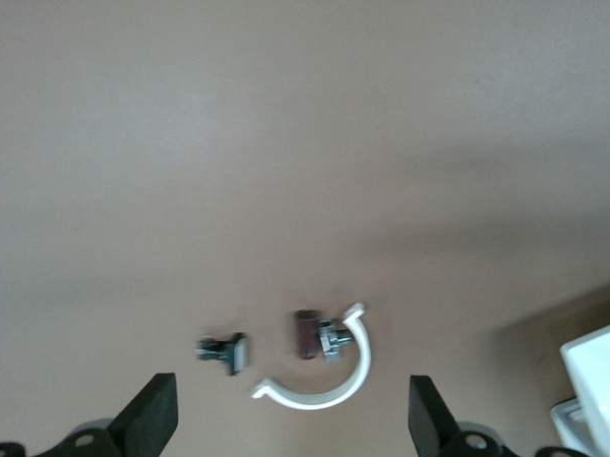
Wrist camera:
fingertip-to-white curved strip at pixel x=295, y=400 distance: 42.8 centimetres
